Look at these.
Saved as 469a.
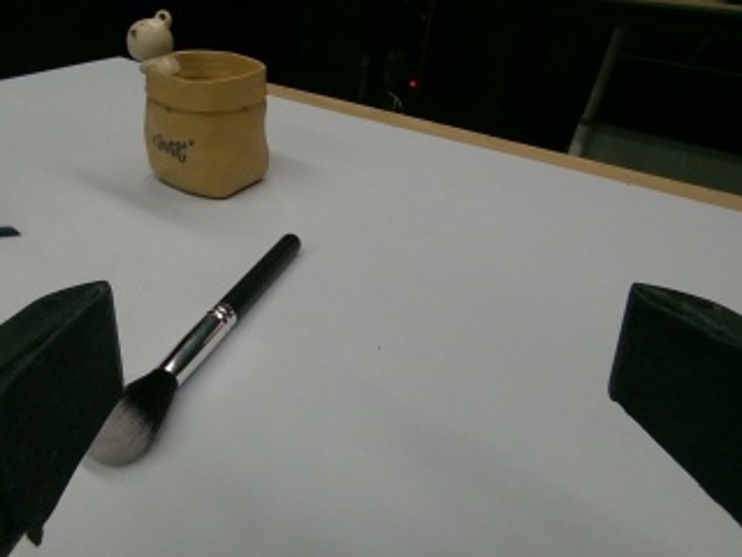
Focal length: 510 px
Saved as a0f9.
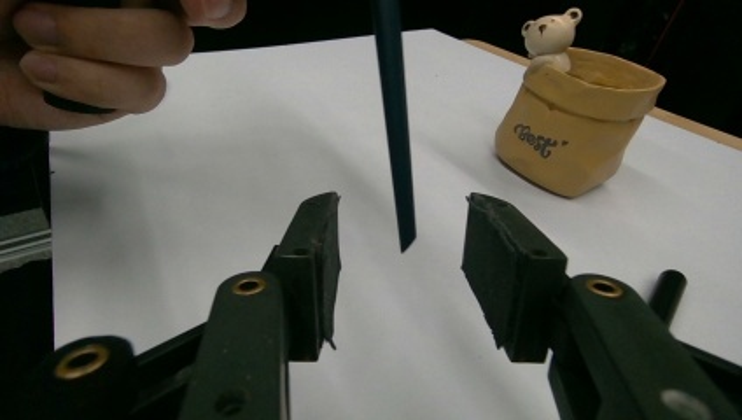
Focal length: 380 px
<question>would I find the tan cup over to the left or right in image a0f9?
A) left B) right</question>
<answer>B) right</answer>
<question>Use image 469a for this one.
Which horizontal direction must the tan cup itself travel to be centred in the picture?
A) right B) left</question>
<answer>A) right</answer>
